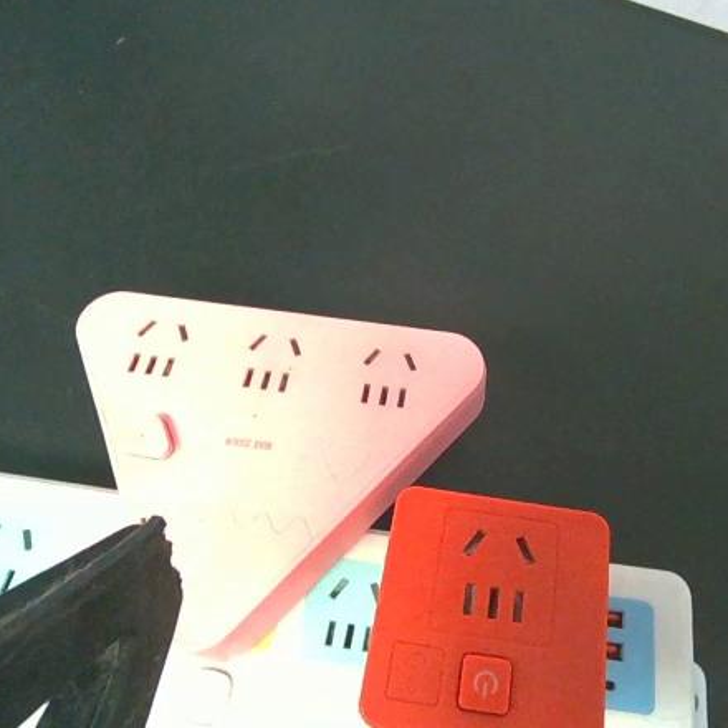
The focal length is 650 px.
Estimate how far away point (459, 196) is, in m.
0.342
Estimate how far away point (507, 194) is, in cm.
34.4
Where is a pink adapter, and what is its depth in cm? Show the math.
Position in the image: (262, 429)
Edges: (244, 649), (286, 313)
Apparent span = sqrt((286 - 244)^2 + (649 - 313)^2) = 339 px
Real span: about 10.9 cm
Depth = focal length * real span / apparent span = 650 * 10.9 / 339 = 20.9 cm
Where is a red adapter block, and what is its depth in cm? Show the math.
Position in the image: (490, 619)
Edges: (379, 606), (605, 614)
Apparent span = sqrt((605 - 379)^2 + (614 - 606)^2) = 226 px
Real span: about 5.6 cm
Depth = focal length * real span / apparent span = 650 * 5.6 / 226 = 16.1 cm
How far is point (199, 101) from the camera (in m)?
0.374
